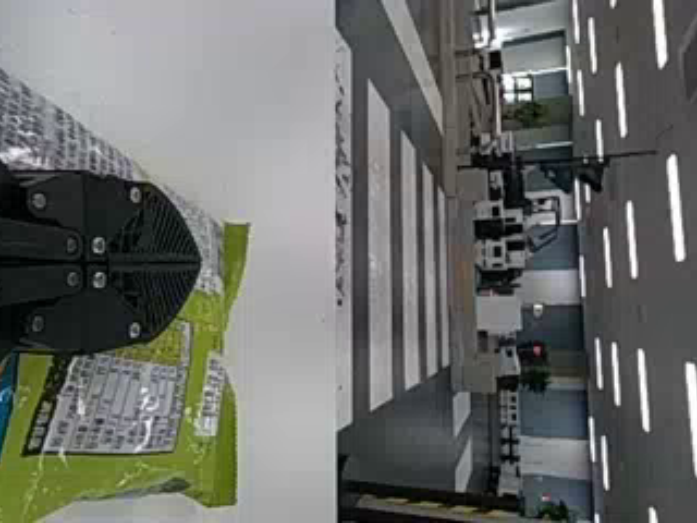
- Measure how far point (390, 419) and point (447, 236) are from each other.
1. 3.5 meters
2. 1.9 meters
- 1. 3.5 meters
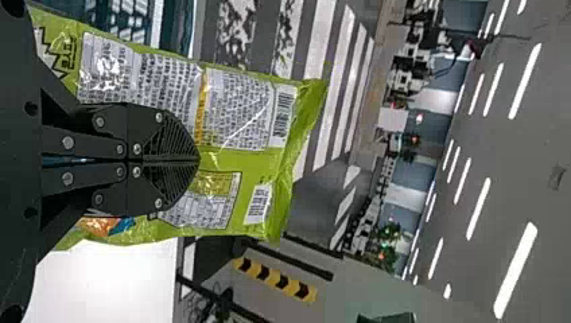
- Measure how far point (214, 269) and point (311, 163) are from each other.
1. 2.1 meters
2. 1.3 meters
- 1. 2.1 meters
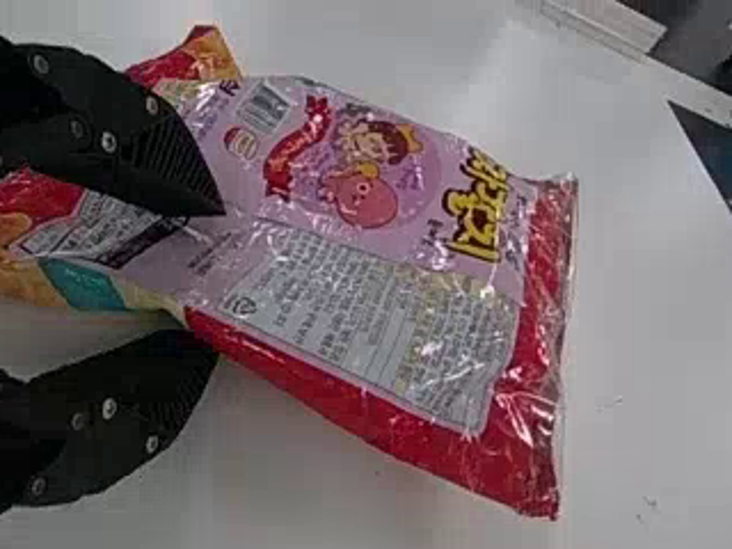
- Measure how far point (598, 325) and point (701, 341) are from each other. Round it.
- 0.1 meters
